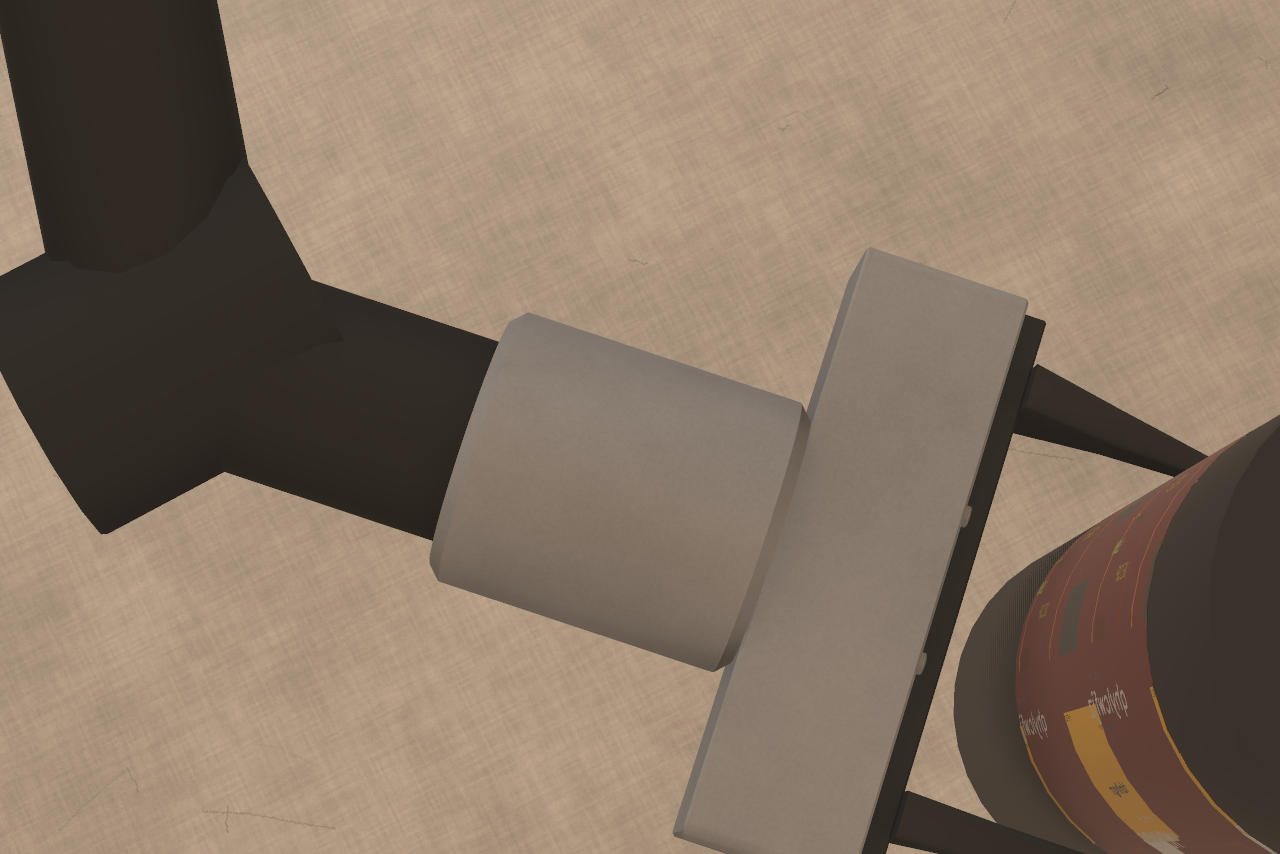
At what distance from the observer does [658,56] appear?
904mm

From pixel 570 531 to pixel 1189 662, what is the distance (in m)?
0.15

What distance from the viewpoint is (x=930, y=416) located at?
1.816 feet

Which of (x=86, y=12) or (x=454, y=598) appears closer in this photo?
(x=86, y=12)

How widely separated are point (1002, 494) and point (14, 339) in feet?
1.39

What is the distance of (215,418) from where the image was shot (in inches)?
21.34

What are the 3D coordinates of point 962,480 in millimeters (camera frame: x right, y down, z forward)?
(71, 12, 551)

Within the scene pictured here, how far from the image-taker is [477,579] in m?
0.55

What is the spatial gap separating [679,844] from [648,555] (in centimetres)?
32.8

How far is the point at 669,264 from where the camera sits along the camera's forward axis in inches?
34.90

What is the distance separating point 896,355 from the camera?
55.5cm

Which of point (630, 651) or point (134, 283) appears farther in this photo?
point (630, 651)

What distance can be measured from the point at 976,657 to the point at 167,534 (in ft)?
1.15

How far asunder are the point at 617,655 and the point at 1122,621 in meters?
0.40

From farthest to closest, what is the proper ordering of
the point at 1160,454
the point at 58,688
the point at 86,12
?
the point at 58,688
the point at 1160,454
the point at 86,12

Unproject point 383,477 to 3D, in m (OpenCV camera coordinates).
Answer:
(-0.055, 0.011, 0.544)

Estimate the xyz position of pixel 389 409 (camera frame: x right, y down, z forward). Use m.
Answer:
(-0.054, -0.004, 0.540)

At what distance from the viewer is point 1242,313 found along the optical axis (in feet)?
2.89

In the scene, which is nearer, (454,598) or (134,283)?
(134,283)

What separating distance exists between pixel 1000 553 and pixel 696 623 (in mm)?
342

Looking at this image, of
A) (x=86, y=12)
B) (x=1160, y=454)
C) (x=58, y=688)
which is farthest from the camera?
(x=58, y=688)

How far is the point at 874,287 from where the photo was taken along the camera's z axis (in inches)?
21.97

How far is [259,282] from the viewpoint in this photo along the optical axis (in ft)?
1.76
